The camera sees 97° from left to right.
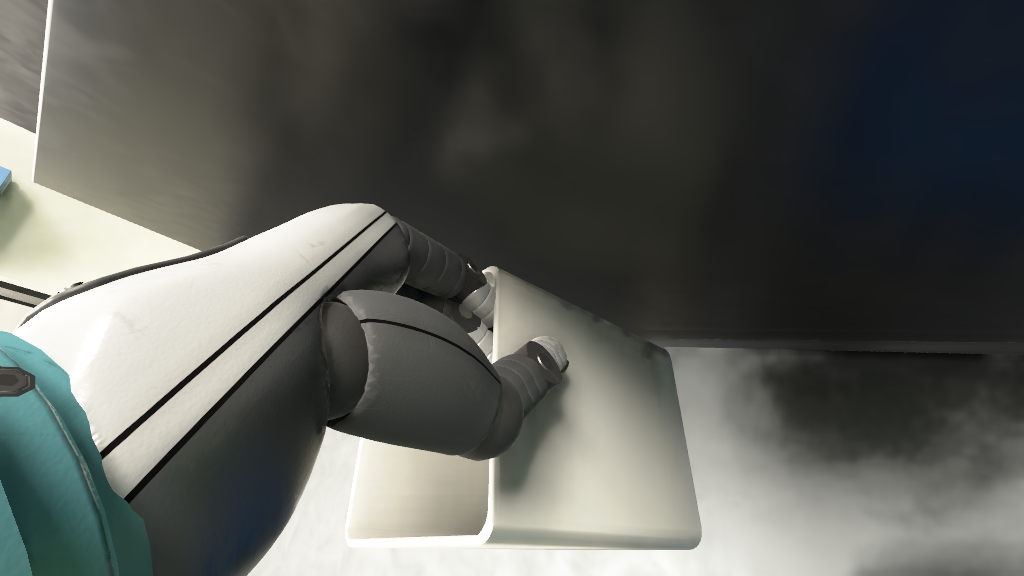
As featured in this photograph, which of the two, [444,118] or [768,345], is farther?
[768,345]

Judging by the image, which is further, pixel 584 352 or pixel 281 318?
pixel 584 352

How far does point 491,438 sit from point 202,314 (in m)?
0.068

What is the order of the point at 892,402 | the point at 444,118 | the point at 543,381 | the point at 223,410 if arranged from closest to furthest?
the point at 223,410 < the point at 543,381 < the point at 444,118 < the point at 892,402

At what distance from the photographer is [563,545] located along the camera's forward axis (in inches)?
6.19

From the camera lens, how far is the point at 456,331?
0.100m

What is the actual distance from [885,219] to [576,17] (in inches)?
5.08

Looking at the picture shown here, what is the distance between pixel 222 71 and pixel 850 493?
1.411ft

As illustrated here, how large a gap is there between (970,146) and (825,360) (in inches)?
10.99

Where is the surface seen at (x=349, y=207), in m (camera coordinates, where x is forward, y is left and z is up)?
(0.119, 0.042, 0.021)

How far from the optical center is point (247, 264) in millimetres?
75

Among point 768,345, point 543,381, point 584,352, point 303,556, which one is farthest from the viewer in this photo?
point 303,556

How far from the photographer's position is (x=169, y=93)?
18.5cm

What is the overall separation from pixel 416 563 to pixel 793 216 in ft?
1.836

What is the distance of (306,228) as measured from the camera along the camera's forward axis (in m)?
0.099

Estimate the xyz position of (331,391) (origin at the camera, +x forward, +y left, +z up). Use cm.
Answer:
(7.9, 3.1, -1.8)

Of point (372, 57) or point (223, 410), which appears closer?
point (223, 410)

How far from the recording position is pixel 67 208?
2109mm

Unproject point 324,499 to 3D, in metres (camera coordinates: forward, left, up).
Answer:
(0.717, 0.294, -0.332)

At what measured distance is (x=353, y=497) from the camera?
20.5 cm

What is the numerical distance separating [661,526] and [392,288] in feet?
0.509

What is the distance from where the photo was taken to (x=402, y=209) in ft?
0.775

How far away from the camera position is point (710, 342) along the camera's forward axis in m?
0.402
